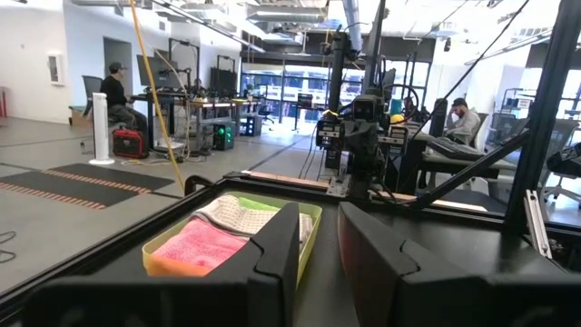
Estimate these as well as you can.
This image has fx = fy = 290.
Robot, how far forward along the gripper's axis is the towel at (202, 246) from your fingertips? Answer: Approx. 0.215 meters.
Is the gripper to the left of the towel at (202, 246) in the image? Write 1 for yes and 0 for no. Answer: 0
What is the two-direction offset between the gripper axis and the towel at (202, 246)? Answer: Left: 0.124 meters and down: 0.166 meters.
